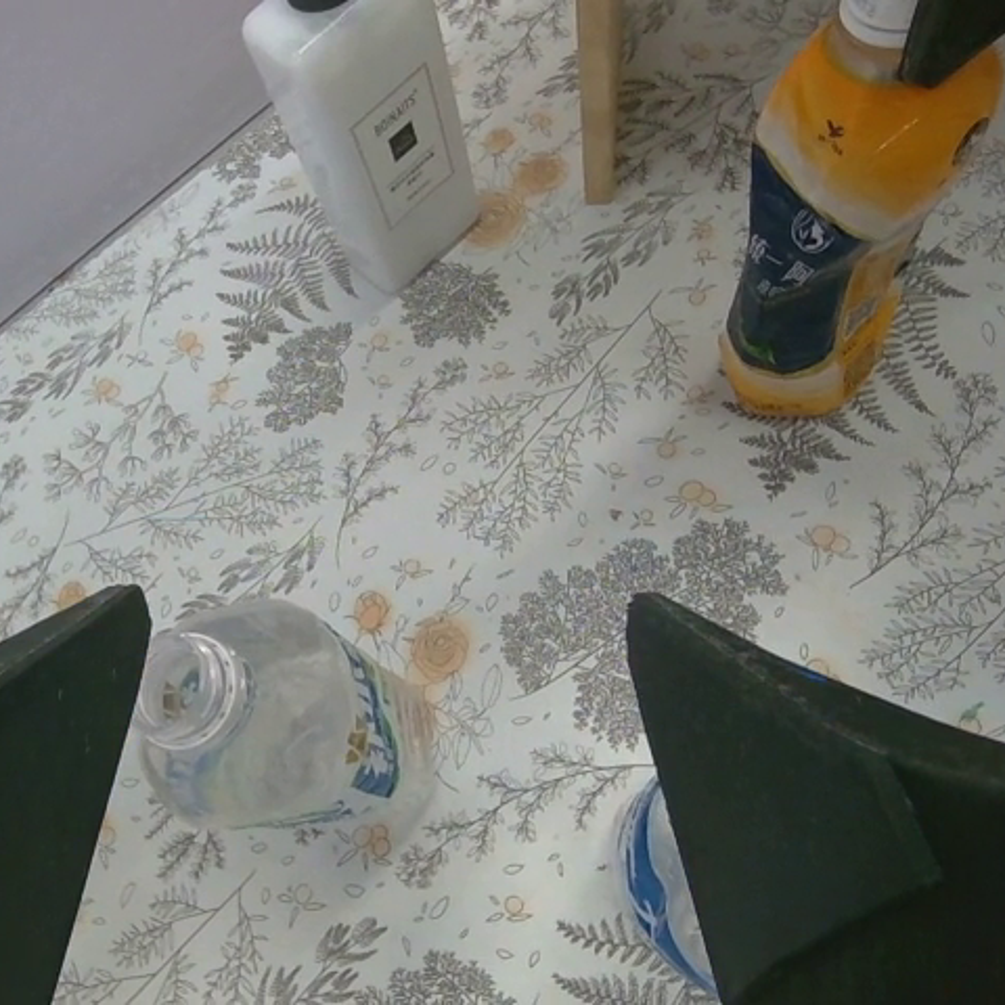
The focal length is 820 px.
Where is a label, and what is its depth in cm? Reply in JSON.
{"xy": [400, 137], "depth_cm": 38.6}
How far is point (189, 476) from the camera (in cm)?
46.2
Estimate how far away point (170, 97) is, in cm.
53.4
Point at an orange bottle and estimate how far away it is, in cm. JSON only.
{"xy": [857, 147], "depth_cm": 23.5}
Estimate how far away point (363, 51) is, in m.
0.339
